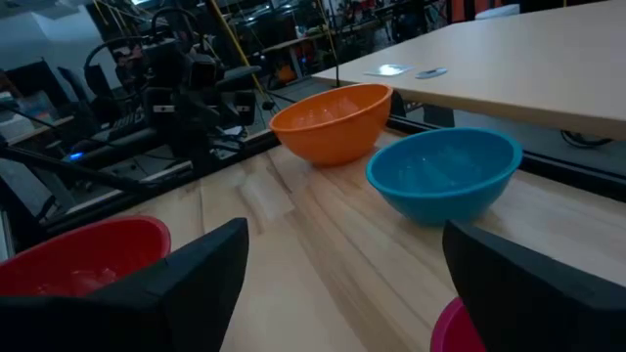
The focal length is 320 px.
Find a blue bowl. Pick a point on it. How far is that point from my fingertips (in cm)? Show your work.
Where the fingertips would meet: at (345, 231), depth ~ 10.9 cm
Blue bowl: at (440, 174), depth ~ 37.4 cm
Ahead = object depth - fingertip depth = 37.4 - 10.9 = 26.5 cm
Right of the fingertips ~ 13.9 cm
Down from the fingertips ~ -2.2 cm
Distance = sqrt(ahead**2 + right**2 + down**2) = sqrt(26.5**2 + 13.9**2 + (-2.2)**2) = 30.0 cm
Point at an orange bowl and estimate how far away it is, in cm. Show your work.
Location: (329, 126)
Edges: (283, 143), (390, 110)
Size in pixels = sqrt((390 - 283)**2 + (143 - 110)**2) = 112 px
Physical size ~ 18.0 cm
Distance from the camera = focal length * physical size / size in pixels = 320 * 18.0 / 112 = 51.4 cm
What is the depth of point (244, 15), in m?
3.757
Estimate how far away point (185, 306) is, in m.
0.065
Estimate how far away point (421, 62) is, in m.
0.920
